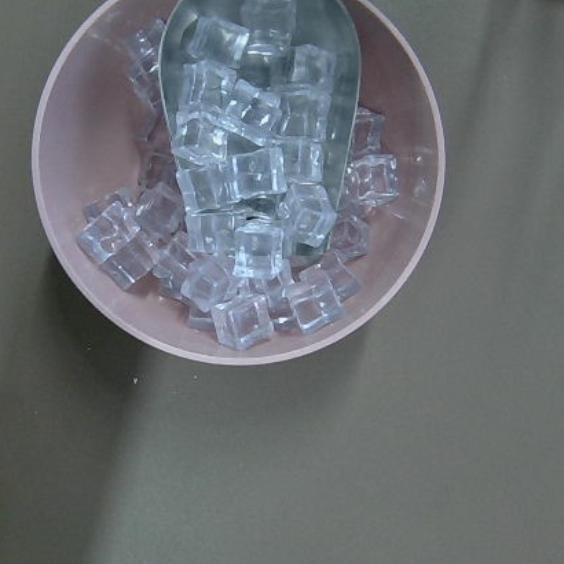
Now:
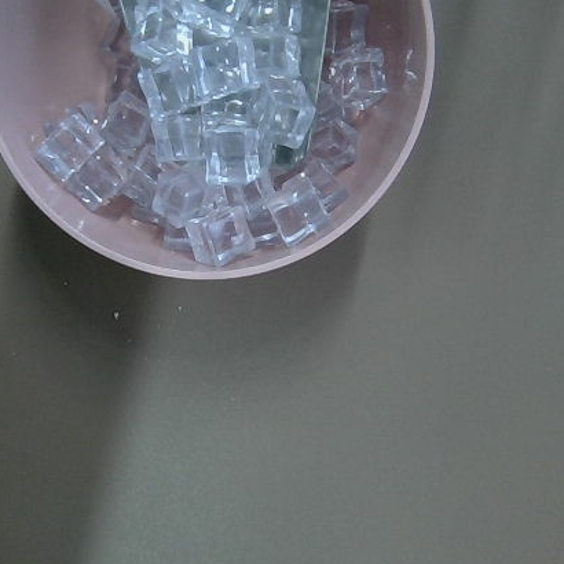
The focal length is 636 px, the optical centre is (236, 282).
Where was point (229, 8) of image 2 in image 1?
[262, 122]
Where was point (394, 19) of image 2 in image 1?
[408, 133]
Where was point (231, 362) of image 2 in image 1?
[241, 430]
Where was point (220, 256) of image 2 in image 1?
[242, 339]
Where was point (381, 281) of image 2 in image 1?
[384, 360]
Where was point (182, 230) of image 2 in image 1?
[207, 313]
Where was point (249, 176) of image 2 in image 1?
[273, 270]
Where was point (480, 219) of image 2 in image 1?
[477, 306]
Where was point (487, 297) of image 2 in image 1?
[481, 380]
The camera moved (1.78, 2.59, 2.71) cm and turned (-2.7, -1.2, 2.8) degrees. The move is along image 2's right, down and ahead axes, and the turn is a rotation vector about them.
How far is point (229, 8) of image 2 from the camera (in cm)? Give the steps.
In image 1: (262, 122)
Lens distortion: small
Without the rotation = (262, 122) rotated by (2.7, 1.2, -2.8) degrees = (267, 88)
Parallax in y = 88 - 8 = 80 px
Pixels from centre = 88 - 282 = -194 px
Depth = (focal length · move down - pixels from centre · move ahead) / parallax = (636 · 2.59 - (-194) · 2.71) / 80 = (1647.24 - (-525.74)) / 80 = 2172.98 / 80 = 27.2 cm
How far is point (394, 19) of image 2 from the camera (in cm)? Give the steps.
In image 1: (408, 133)
Lens distortion: small
Without the rotation = (408, 133) rotated by (2.7, 1.2, -2.8) degrees = (416, 91)
Parallax in y = 91 - 19 = 72 px
Pixels from centre = 91 - 282 = -191 px
Depth = (focal length · move down - pixels from centre · move ahead) / parallax = (636 · 2.59 - (-191) · 2.71) / 72 = (1647.24 - (-517.61)) / 72 = 2164.85 / 72 = 30.1 cm
